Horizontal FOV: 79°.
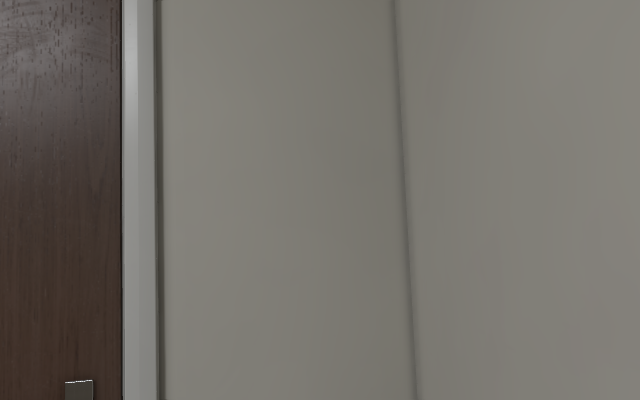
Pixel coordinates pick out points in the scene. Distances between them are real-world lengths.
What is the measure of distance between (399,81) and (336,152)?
0.191 m

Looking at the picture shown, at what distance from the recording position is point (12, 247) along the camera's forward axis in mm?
628

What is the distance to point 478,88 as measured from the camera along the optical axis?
490 millimetres

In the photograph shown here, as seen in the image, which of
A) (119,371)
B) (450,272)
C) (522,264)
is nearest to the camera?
(522,264)

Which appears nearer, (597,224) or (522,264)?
(597,224)

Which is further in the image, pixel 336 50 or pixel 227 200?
pixel 336 50

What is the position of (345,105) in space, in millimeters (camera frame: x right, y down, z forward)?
(48, -179, 735)

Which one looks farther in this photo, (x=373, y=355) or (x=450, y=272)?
(x=373, y=355)

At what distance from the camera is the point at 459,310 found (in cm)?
55.2

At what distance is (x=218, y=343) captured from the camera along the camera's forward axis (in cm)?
66.4

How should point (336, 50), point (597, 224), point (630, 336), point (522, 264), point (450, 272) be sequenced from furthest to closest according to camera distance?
point (336, 50)
point (450, 272)
point (522, 264)
point (597, 224)
point (630, 336)

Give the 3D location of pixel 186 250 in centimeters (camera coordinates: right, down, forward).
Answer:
(-23.0, 8.7, 66.8)

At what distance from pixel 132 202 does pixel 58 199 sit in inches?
4.77

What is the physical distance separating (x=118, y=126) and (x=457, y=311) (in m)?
0.627

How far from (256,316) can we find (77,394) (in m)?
0.304

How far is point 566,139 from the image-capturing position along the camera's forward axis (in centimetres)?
35.4

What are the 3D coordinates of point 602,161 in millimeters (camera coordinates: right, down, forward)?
(232, -32, 318)

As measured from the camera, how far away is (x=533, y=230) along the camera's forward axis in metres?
0.400

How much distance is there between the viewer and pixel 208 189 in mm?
682

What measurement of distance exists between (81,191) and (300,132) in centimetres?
38.7

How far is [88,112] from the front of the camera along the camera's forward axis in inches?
26.08

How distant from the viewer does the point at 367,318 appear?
2.325 ft

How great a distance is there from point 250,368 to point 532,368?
0.447 m
